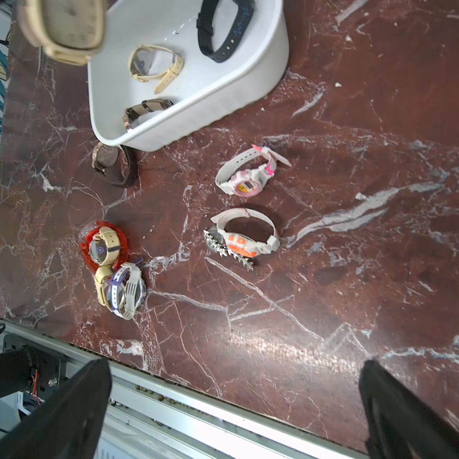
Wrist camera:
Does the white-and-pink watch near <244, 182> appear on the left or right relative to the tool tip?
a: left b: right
b
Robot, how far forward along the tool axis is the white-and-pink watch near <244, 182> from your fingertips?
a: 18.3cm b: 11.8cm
a
